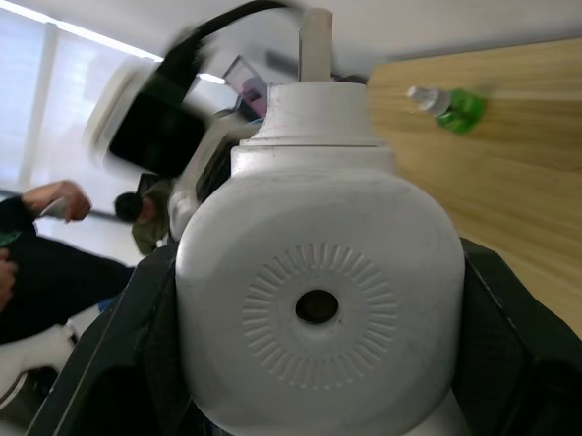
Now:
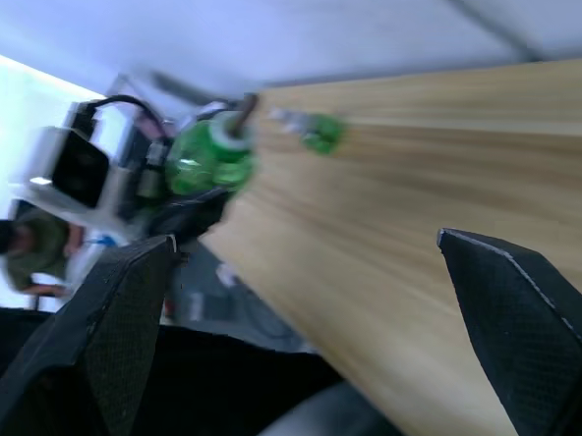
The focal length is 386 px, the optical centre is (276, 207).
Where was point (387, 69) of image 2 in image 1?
[547, 32]
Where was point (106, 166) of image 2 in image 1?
moved
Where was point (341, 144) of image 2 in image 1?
[483, 122]
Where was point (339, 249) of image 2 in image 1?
[478, 239]
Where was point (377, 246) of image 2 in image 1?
[528, 239]
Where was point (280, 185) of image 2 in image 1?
[406, 165]
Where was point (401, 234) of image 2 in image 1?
[563, 226]
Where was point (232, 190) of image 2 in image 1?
moved
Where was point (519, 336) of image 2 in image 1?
on the gripper
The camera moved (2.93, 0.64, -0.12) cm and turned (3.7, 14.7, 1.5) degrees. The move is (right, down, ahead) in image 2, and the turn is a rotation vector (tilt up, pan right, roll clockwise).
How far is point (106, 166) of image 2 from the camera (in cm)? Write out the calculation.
Same point in image 1: it moved, so can't triangulate
Depth by eye ≈ 24.9 cm
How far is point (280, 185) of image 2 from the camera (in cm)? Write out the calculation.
Same point in image 1: (406, 165)
Lens distortion: small
With the camera's turn undone = (406, 165) rotated by (-3.7, -14.7, -1.5) degrees = (301, 190)
Parallax in x = 301 - 280 = 21 px
Pixels from centre = 301 - 276 = 25 px
Depth = (focal length * move right - pixels from centre * move ahead) / parallax = (386 * 2.93 - 25 * (-0.12)) / 21 = (1130.98 - (-3)) / 21 = 1133.98 / 21 = 54.0 cm
